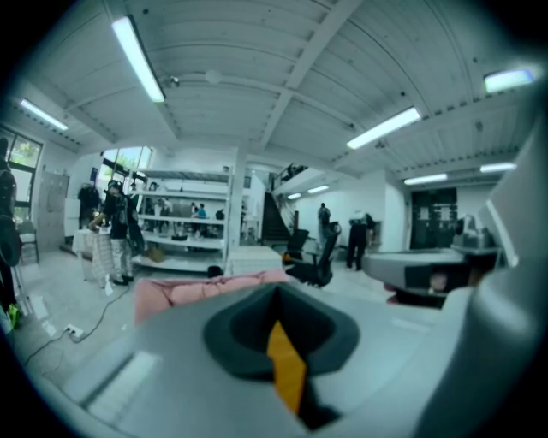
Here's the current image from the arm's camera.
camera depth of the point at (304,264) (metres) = 1.647
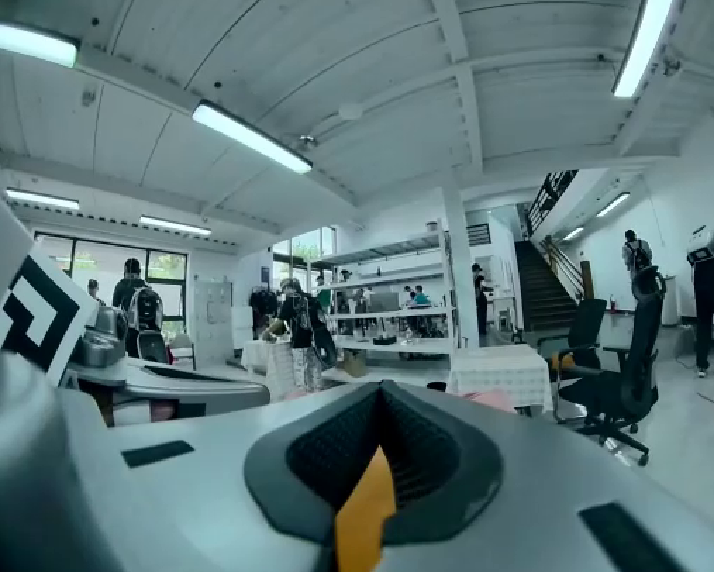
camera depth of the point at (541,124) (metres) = 1.437
